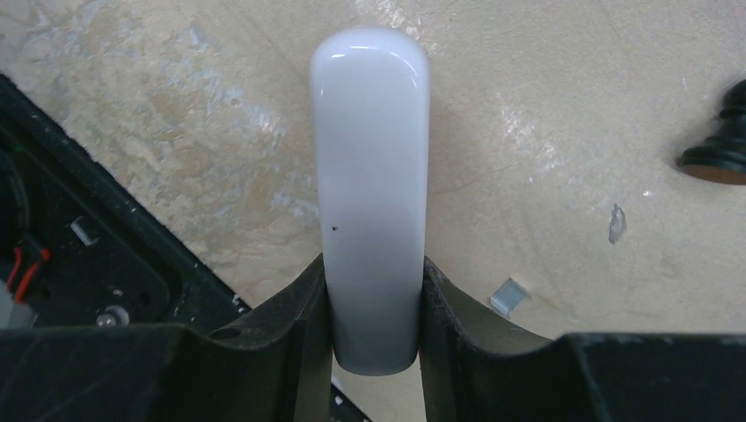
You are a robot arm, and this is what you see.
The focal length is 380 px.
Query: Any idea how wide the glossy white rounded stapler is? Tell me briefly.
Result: Around 2.7 cm, I'd say.
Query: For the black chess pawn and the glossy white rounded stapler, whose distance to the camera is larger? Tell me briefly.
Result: The black chess pawn lies farther out.
